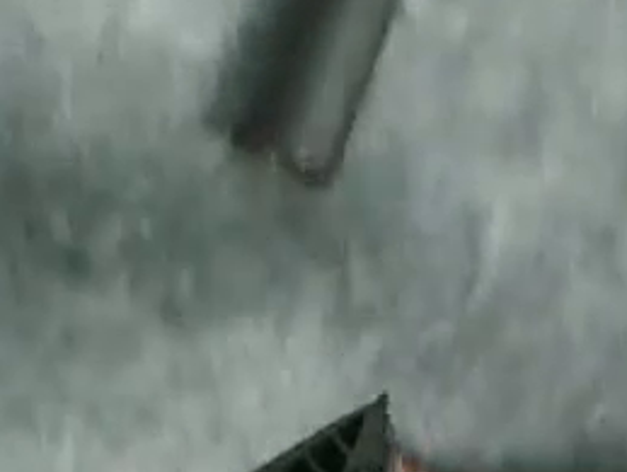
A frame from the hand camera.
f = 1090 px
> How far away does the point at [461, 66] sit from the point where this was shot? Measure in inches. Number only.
7
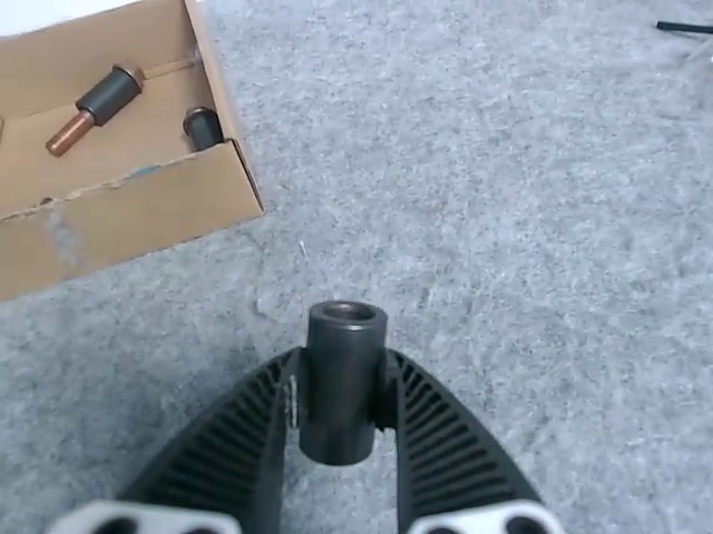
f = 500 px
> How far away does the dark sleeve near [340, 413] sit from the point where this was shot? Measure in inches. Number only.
5
